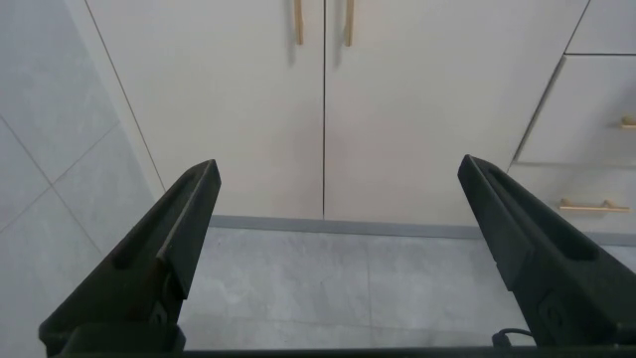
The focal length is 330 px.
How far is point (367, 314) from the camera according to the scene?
786 millimetres

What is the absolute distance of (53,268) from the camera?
1.792 ft

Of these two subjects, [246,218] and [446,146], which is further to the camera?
[246,218]

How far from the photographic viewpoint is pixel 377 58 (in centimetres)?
57.4

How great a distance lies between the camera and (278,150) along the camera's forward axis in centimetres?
72.7

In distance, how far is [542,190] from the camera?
0.764 meters

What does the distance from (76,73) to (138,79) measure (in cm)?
10.1

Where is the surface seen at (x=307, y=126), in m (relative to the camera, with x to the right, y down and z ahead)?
(-0.020, -0.117, 0.681)

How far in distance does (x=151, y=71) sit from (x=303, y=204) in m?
0.453

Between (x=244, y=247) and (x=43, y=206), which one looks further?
(x=244, y=247)

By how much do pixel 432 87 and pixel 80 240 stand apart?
72.7 centimetres

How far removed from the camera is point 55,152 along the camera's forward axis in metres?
0.540

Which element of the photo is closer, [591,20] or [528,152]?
[591,20]

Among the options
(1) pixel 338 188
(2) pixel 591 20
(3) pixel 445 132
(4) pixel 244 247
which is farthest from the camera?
(4) pixel 244 247

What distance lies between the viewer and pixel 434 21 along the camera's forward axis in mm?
527

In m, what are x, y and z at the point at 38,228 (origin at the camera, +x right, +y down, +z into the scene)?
(-0.455, 0.076, 0.515)

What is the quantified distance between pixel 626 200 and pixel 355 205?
2.178 feet

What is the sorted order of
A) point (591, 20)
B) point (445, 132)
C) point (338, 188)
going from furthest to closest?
point (338, 188) > point (445, 132) > point (591, 20)

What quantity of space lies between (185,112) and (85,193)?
0.246 meters

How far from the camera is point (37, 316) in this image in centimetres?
51.9

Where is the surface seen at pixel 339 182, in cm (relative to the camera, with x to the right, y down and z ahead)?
(5.4, 0.1, 78.2)

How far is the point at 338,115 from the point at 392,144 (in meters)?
0.137

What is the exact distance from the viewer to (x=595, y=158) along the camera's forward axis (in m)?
0.697
